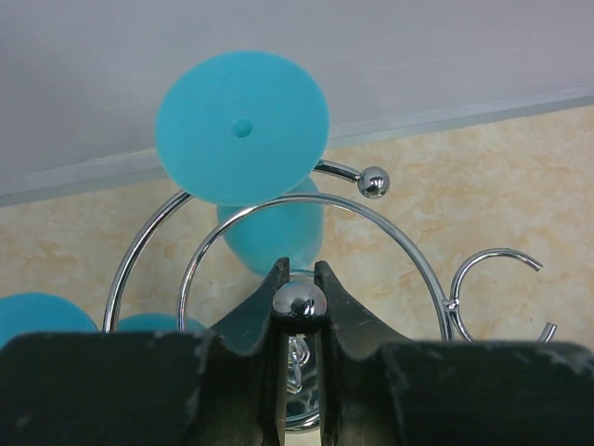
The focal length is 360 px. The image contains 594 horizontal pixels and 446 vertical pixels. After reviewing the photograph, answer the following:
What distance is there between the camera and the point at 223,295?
38.8cm

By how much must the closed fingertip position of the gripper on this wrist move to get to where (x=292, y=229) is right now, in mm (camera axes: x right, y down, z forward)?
(-7, -15, 82)

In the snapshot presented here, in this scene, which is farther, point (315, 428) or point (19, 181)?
point (19, 181)

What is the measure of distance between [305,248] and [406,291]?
0.190 meters

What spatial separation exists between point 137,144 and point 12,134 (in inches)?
4.60

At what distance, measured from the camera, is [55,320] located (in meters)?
0.148

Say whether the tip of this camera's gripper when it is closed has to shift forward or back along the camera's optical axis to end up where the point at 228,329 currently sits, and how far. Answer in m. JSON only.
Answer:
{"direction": "back", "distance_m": 0.069}

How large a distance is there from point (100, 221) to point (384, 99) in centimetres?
36.0

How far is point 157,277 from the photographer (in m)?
0.393

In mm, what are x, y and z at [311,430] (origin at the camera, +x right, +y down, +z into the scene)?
(9, 195, 340)

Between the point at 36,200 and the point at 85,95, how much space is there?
167 millimetres

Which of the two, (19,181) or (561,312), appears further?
(19,181)

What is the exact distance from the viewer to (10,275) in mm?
390

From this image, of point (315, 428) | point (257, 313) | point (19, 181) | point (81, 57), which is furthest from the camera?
point (19, 181)

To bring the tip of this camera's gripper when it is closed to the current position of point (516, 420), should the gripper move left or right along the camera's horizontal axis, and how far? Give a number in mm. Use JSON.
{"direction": "right", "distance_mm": 17}

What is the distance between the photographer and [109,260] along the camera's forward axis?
1.304 ft

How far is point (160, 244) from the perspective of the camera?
0.405 meters

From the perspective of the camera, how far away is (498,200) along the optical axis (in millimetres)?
430

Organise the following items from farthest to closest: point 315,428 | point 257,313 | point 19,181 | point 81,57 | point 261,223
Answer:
point 19,181, point 315,428, point 81,57, point 261,223, point 257,313

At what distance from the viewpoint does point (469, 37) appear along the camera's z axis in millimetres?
362

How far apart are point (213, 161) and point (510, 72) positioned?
1.398 feet

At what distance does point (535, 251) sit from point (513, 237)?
0.093 ft

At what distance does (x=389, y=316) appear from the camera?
38.5cm

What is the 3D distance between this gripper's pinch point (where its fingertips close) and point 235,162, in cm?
5.2

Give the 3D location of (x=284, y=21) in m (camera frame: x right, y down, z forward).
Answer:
(-0.015, -0.171, 0.306)

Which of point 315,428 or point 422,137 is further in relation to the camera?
point 422,137

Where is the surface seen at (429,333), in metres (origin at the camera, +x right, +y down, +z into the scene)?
(0.134, 0.115, 0.380)
